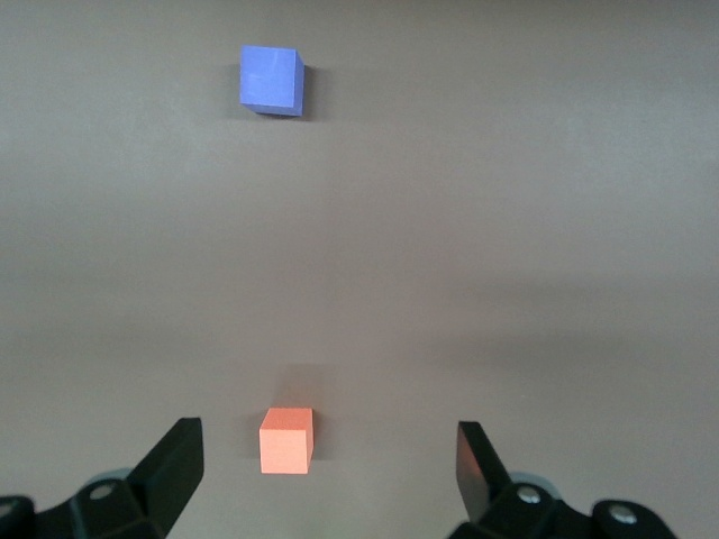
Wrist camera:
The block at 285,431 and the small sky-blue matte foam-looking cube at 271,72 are 43 centimetres apart.
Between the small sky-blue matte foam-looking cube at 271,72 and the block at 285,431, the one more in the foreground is the small sky-blue matte foam-looking cube.
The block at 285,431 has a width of 7 centimetres.
